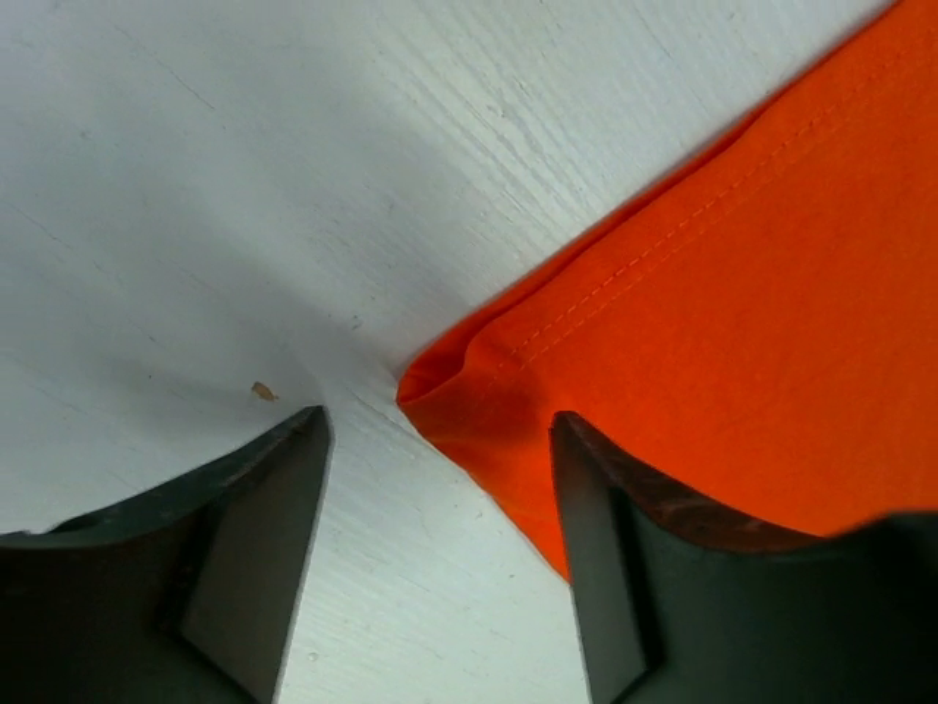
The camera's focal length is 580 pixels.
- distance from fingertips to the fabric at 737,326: 3.6 in
